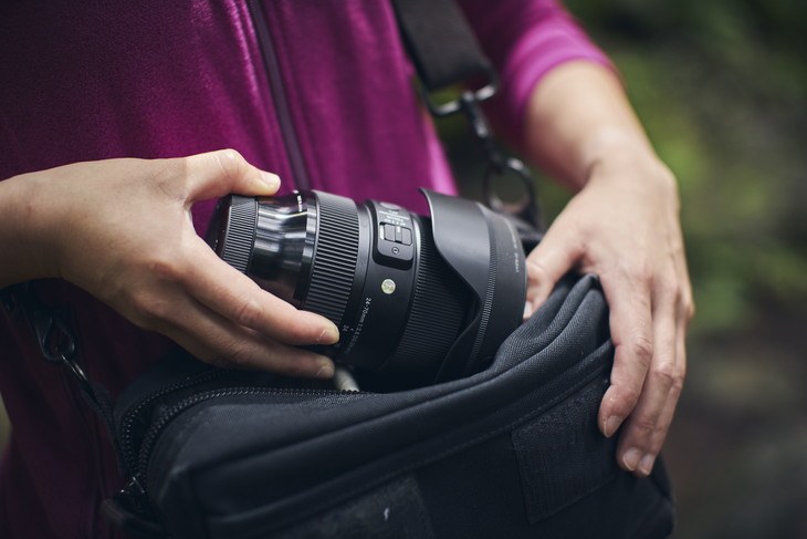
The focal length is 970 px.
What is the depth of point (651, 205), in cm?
61.7
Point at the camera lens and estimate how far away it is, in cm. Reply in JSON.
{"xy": [385, 276], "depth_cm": 50.6}
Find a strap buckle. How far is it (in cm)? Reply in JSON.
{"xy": [463, 97], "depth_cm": 68.6}
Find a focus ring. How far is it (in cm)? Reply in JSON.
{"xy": [333, 257], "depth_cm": 49.5}
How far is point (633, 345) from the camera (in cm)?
53.8
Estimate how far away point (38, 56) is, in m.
0.487
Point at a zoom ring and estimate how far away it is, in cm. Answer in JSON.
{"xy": [431, 310], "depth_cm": 51.5}
